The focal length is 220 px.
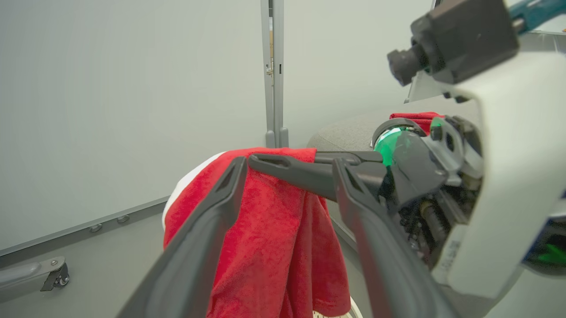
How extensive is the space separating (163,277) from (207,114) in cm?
74.3

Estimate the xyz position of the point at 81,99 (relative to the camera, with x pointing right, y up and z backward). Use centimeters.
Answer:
(-52.8, 13.7, -54.2)

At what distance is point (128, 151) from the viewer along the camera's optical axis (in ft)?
2.15

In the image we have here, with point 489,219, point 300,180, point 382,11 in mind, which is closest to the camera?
point 489,219

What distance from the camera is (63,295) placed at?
0.54 meters

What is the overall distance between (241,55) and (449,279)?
76.9cm

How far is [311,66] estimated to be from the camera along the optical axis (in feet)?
2.90

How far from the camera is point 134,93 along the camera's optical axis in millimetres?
602

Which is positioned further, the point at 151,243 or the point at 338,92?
the point at 338,92

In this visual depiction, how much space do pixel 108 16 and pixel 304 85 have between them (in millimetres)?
658

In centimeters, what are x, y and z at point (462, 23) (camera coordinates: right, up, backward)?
(7.0, 5.1, -8.1)

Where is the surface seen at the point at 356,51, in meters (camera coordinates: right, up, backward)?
(0.330, 0.455, -0.976)

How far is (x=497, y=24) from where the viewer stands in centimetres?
7.4

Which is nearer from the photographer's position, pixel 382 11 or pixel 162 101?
pixel 162 101

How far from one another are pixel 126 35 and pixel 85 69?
0.14m

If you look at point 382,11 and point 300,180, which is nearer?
point 300,180

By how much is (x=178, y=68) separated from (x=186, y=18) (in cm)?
14.0

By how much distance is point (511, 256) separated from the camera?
74 mm

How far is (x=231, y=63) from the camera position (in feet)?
2.35

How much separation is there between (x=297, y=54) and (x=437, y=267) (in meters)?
0.85

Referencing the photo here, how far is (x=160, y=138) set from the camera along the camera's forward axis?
2.266 ft

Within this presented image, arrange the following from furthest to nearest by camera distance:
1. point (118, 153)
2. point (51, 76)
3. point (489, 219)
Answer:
point (118, 153) → point (51, 76) → point (489, 219)

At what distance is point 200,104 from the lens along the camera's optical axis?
0.71 m
